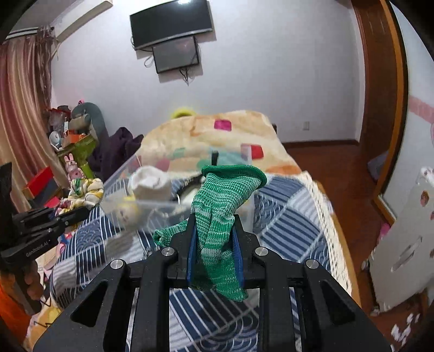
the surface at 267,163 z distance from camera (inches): 20.8
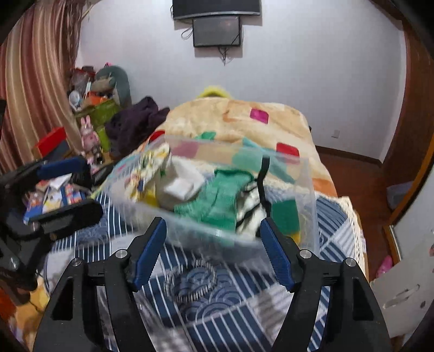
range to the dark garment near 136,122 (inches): 26.5
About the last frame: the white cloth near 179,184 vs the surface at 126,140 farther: surface at 126,140
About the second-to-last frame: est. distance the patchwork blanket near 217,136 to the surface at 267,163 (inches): 10.4
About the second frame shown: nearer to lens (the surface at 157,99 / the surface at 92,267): surface at 92,267
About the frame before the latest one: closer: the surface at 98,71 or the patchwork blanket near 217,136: patchwork blanket near 217,136
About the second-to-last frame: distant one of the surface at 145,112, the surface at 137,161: surface at 145,112
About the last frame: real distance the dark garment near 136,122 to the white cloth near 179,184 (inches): 24.3
